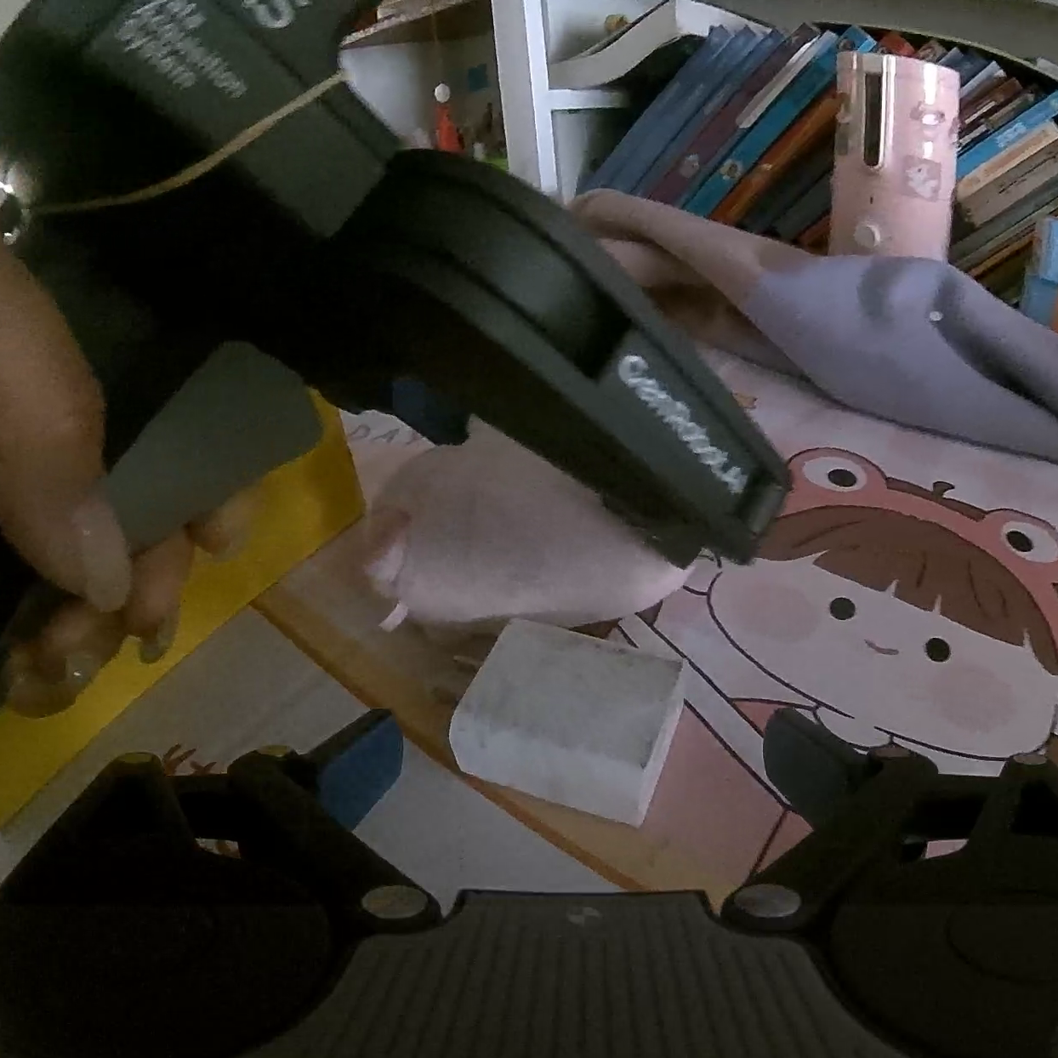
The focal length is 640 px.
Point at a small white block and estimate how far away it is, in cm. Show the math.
Location: (570, 719)
Edges: (469, 687), (670, 747)
Size in the image = √((670 - 469)² + (747 - 687)²) = 210 px
True size ≈ 5.3 cm
Depth = focal length · true size / size in the image = 640 · 5.3 / 210 = 16.2 cm
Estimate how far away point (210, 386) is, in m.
0.087
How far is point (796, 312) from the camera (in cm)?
30.2
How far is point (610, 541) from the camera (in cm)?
17.2
